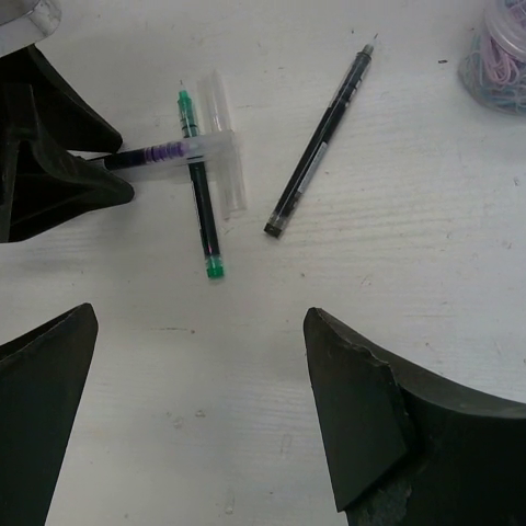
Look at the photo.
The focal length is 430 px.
how far is the black pen at pixel (334, 114) off the gripper centerline, left or right? Tell me briefly.
=> For the black pen at pixel (334, 114): 2.7 in right.
How far in the gripper's pointing direction does the black pen at pixel (334, 114) lie beyond the fingertips? Tell me briefly.
=> The black pen at pixel (334, 114): 5.2 in.
